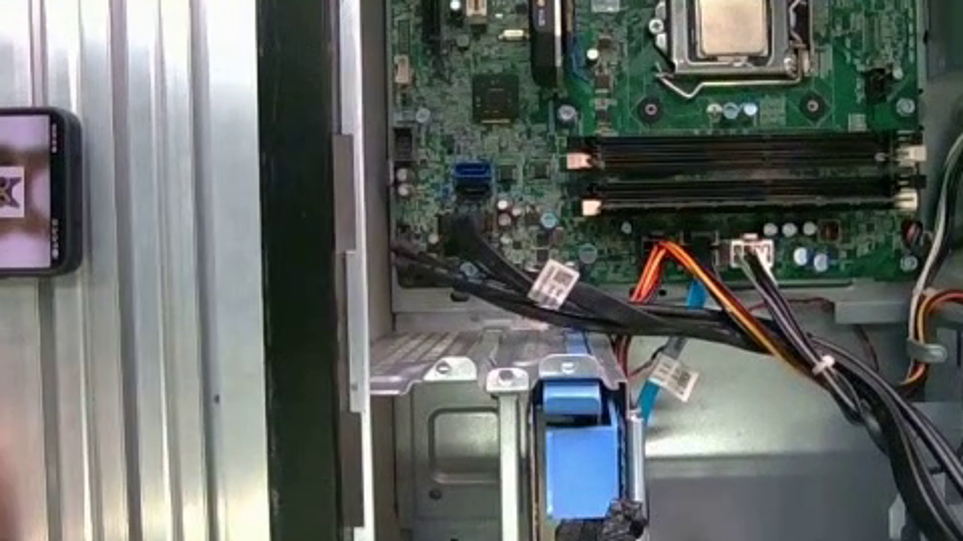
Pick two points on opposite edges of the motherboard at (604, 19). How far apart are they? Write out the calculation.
Physical span ≈ 24.3 cm
Endpoints: (390, 23), (915, 14)
Span in the image = √((915 − 390)² + (23 − 14)²) = 525 px
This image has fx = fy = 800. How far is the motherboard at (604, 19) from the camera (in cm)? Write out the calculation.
Depth = focal length × physical span ÷ span in the image = 800 × 24.3 ÷ 525 = 37.0 cm
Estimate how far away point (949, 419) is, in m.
0.32
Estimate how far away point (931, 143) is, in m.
0.38
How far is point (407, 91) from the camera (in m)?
0.37
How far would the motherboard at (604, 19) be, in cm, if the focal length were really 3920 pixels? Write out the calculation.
Depth = focal length × physical span ÷ span in the image = 3920 × 24.3 ÷ 525 = 181.4 cm
